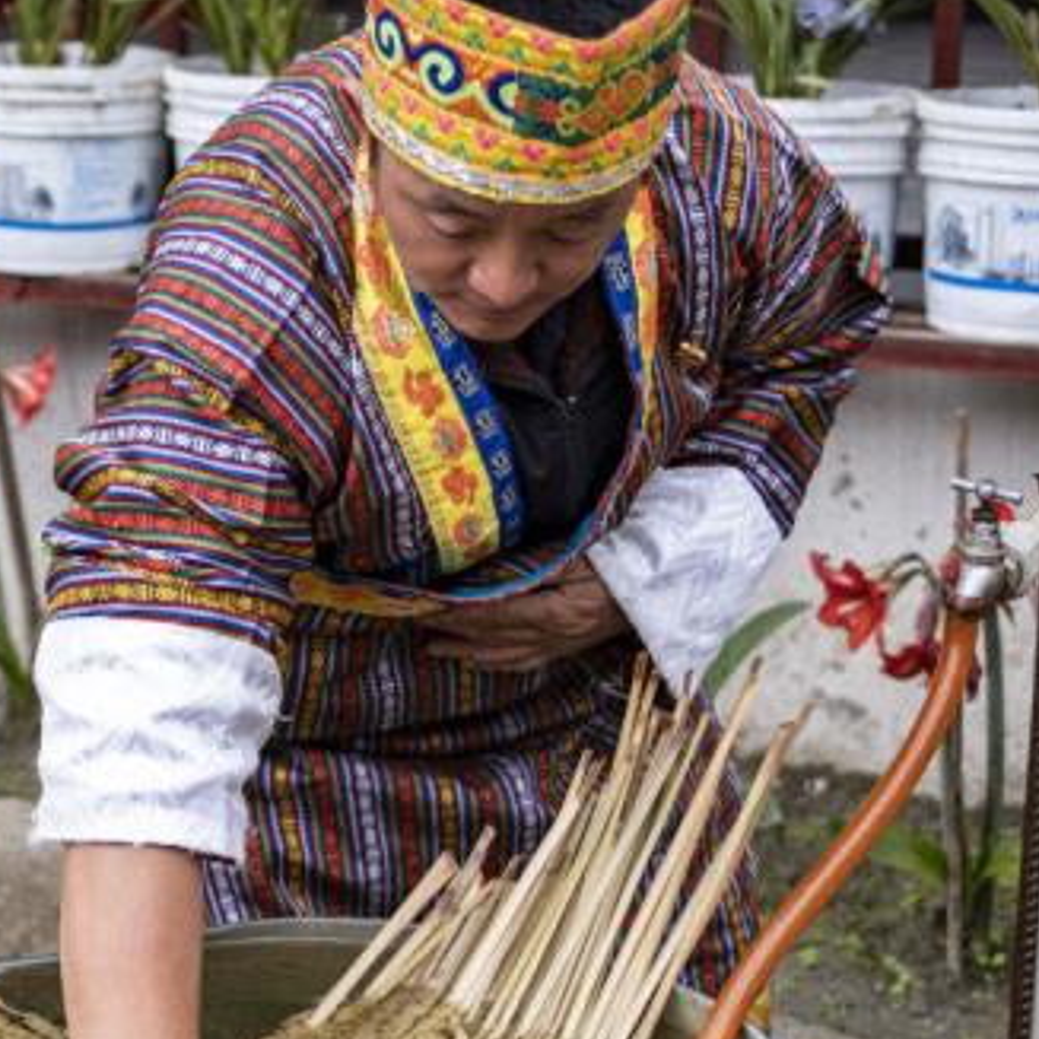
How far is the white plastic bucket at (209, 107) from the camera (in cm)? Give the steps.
Endpoints: (174, 166), (267, 75)
True span ~ 19.6 cm
Span in the image = sqrt((267 - 174)**2 + (166 - 75)**2) = 130 px
Focal length ~ 2740 px
Distance = focal length * true span / span in the image = 2740 * 19.6 / 130 = 413.1 cm
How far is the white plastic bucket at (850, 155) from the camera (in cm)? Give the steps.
Endpoints: (770, 98), (891, 269)
True span ~ 29.0 cm
Span in the image = sqrt((891 - 770)**2 + (269 - 98)**2) = 209 px
Distance = focal length * true span / span in the image = 2740 * 29.0 / 209 = 380.2 cm
